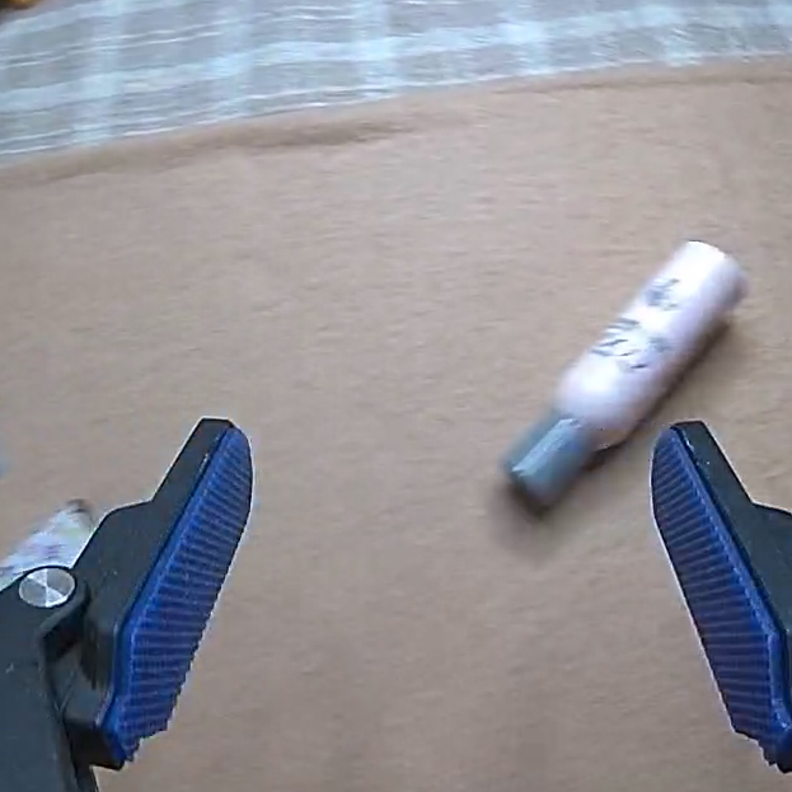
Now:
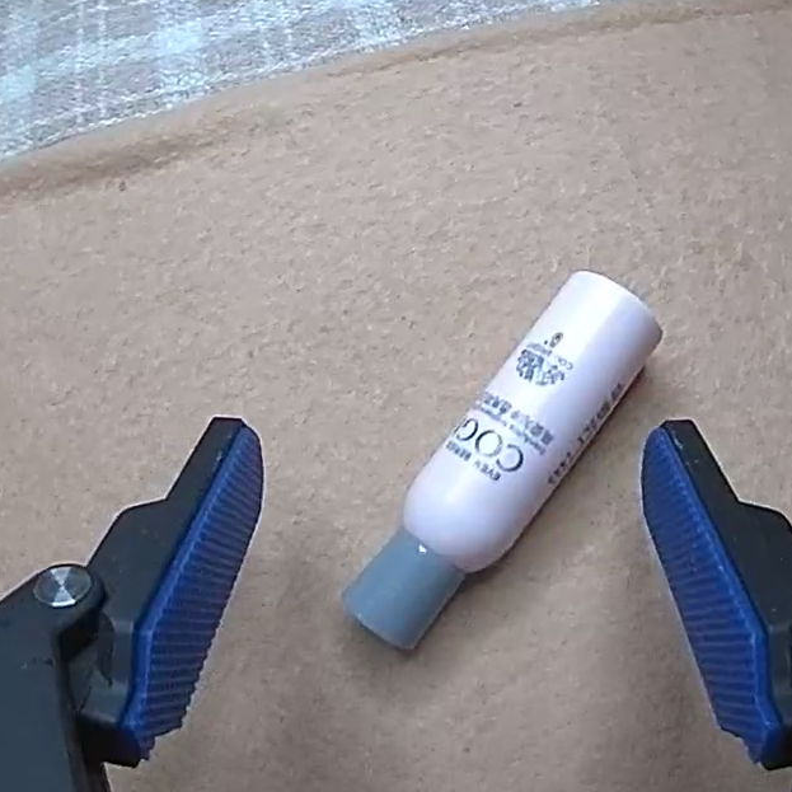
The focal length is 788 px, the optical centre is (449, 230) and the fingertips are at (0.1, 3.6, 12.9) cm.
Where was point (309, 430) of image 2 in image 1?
[475, 344]
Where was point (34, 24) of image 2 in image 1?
[245, 21]
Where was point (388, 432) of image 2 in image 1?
[537, 349]
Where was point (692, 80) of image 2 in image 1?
[770, 126]
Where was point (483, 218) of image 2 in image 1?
[615, 206]
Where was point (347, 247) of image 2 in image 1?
[512, 216]
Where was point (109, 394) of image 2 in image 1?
[312, 305]
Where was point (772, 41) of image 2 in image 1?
out of view
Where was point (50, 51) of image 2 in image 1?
[261, 43]
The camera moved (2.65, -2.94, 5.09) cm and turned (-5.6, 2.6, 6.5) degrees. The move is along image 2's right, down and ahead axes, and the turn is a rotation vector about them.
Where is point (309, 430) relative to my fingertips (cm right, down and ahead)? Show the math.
Match in image 1: (475, 344)
Lens distortion: small
With the camera's turn undone = (475, 344) rotated by (5.6, -2.6, -6.5) degrees = (447, 265)
Parallax in y = 265 - 430 = -165 px
Pixels from centre = 265 - 230 = 35 px
Depth = (focal length * move down - pixels from centre * move ahead) / parallax = (788 * (-2.94) - 35 * 5.09) / (-165) = (-2316.72 - 178.15) / (-165) = -2494.87 / (-165) = 15.1 cm
Right of the camera ~ -2.8 cm
Down from the camera ~ 4.0 cm
From the fingertips = (right, down, depth) - fingertips = (-2.8, 4.0, 15.1) - (0.1, 3.6, 12.9) = (-2.9, 0.4, 2.2) cm
Between the fingers? no
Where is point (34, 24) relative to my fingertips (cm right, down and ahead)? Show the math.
Match in image 1: (245, 21)
Lens distortion: too large to triangulate
Depth by eye ~ 19.6 cm
Right of the camera ~ -11.8 cm
Down from the camera ~ -5.8 cm
From the fingertips = (right, down, depth) - fingertips = (-11.8, -5.8, 19.6) - (0.1, 3.6, 12.9) = (-11.9, -9.4, 6.7) cm
Between the fingers? no
